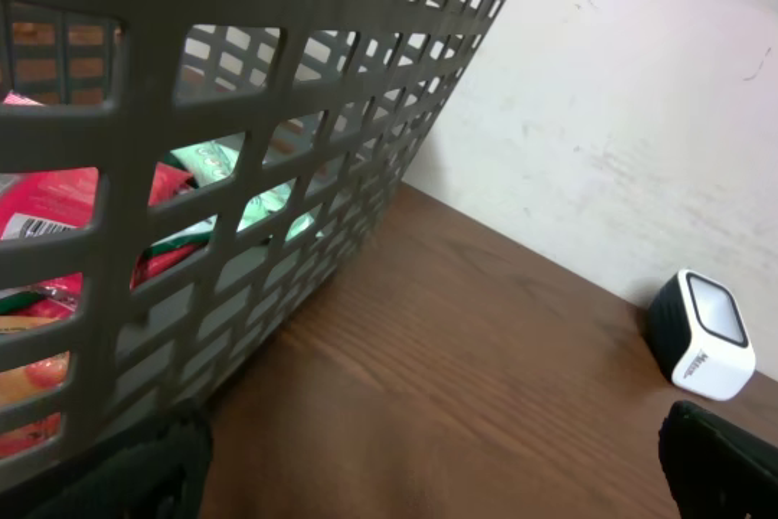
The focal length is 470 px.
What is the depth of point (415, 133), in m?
0.29
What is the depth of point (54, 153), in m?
0.06
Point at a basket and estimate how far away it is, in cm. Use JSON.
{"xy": [143, 80], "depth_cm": 6.9}
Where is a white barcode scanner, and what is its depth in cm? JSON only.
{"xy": [696, 338], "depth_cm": 47.5}
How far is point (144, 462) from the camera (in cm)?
7.5
